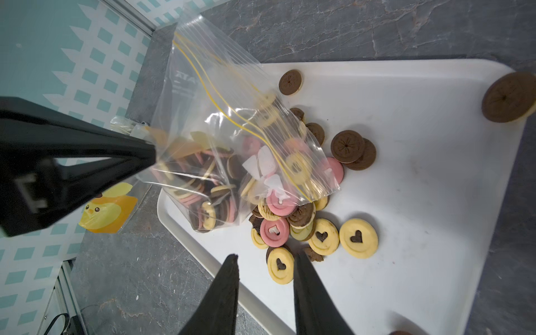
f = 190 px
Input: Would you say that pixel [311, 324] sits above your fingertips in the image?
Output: No.
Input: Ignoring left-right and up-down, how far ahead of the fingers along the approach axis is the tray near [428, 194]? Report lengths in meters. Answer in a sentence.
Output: Along the tool axis, the tray near [428, 194] sits beyond the tool tip by 0.063 meters.
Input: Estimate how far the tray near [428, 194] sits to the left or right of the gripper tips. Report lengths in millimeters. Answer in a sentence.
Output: The side offset from the fingertips to the tray near [428, 194] works out to 133 millimeters to the right.
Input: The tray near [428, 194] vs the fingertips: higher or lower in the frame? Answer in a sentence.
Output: In the frame, the tray near [428, 194] appears higher than the fingertips.
